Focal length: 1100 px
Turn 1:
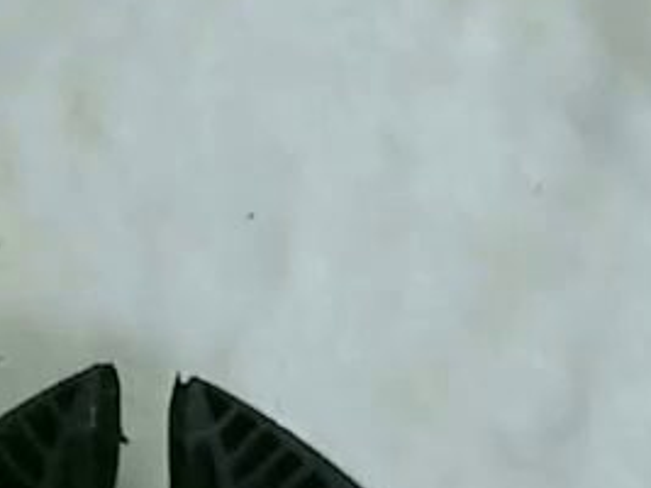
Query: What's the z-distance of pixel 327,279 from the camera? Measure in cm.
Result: Around 15.5 cm.
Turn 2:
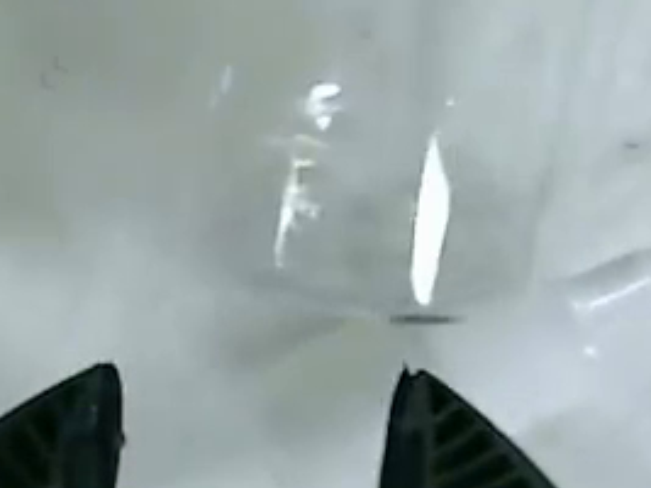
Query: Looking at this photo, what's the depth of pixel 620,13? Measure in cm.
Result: 14.0 cm from the camera.
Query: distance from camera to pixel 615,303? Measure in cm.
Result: Depth: 15.6 cm.
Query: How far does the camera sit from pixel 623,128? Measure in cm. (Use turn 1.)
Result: Pixel 623,128 sits about 16.3 cm away.
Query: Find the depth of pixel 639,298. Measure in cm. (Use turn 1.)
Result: Somewhere near 16.2 cm.
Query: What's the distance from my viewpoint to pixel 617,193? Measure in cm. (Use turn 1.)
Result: It's 16.3 cm away.
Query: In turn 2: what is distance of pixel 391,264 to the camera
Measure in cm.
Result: Around 15.0 cm.
